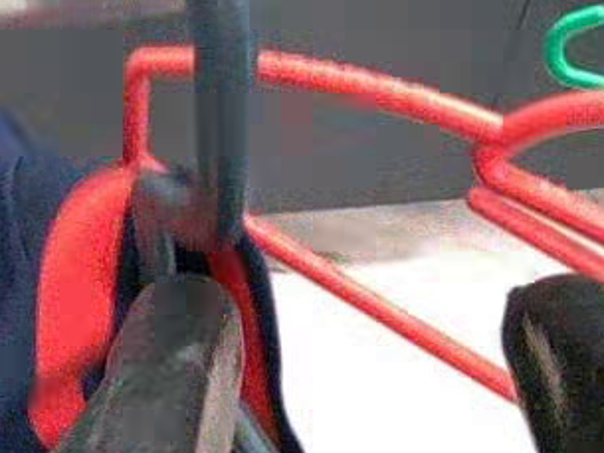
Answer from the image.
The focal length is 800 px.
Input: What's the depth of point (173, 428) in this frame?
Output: 2.6 in.
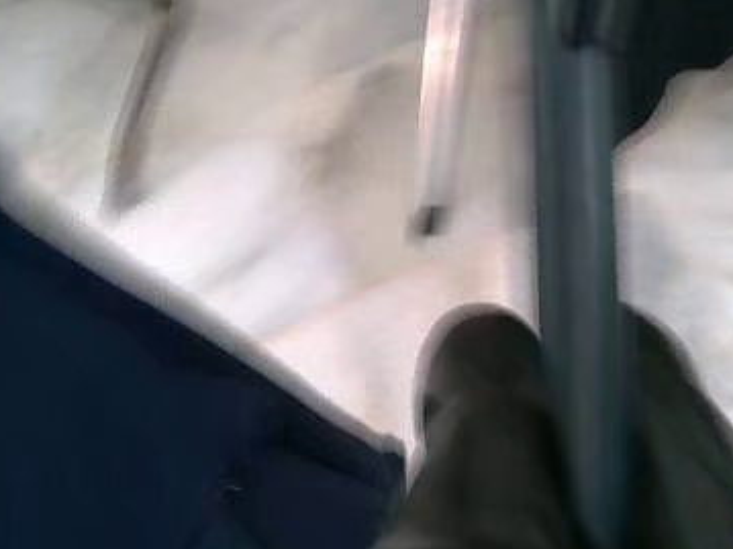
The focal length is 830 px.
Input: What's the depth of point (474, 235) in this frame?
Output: 36.0 in.
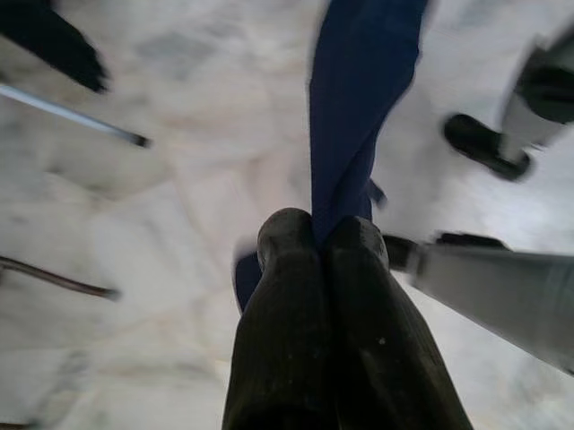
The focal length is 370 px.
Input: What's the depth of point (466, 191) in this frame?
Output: 29.1 in.
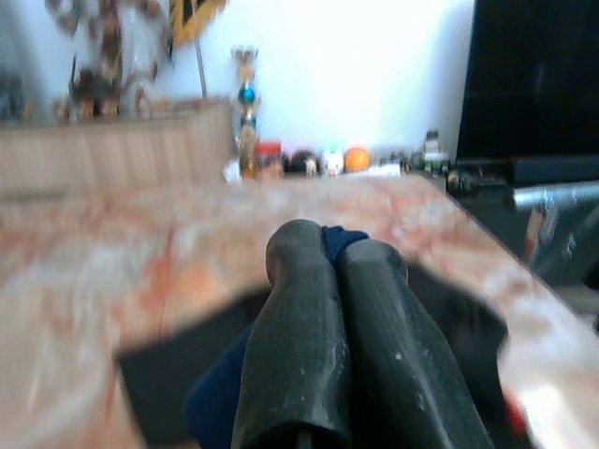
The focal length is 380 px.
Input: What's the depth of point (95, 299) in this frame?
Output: 17.0 in.
